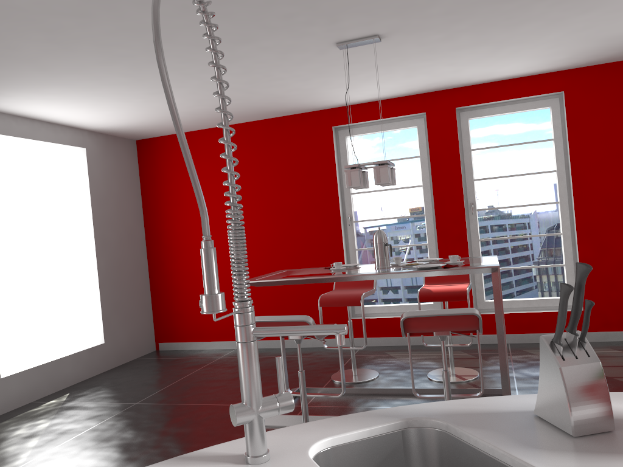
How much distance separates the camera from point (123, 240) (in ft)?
20.5

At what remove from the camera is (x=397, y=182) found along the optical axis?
5.78 m

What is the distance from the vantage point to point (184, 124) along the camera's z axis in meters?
6.01

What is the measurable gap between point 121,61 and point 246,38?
919 millimetres

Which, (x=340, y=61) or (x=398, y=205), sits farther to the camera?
(x=398, y=205)

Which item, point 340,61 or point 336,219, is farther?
point 336,219

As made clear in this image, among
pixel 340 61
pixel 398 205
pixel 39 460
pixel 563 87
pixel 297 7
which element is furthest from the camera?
pixel 398 205

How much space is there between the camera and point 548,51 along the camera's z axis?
448 centimetres

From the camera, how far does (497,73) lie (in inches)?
199

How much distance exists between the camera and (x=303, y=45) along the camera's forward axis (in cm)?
378

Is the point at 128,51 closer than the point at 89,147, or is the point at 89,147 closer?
the point at 128,51

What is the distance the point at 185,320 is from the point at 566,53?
489 centimetres

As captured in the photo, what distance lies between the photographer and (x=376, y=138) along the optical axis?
5833 millimetres

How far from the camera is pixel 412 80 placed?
16.4 ft

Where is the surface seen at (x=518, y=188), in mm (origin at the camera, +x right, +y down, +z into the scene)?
(2072, -449, 5412)

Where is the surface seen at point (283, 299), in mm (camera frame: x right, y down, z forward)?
(-313, 747, 6106)

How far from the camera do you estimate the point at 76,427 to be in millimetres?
4041

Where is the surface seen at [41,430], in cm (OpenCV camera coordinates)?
(-202, 148, 405)

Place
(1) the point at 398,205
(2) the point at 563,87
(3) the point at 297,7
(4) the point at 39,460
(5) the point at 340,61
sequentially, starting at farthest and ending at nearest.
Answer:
(1) the point at 398,205
(2) the point at 563,87
(5) the point at 340,61
(4) the point at 39,460
(3) the point at 297,7

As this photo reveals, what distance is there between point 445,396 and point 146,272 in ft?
15.2

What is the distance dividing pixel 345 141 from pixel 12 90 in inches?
126

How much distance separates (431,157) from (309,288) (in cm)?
194

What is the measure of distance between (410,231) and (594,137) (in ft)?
6.40
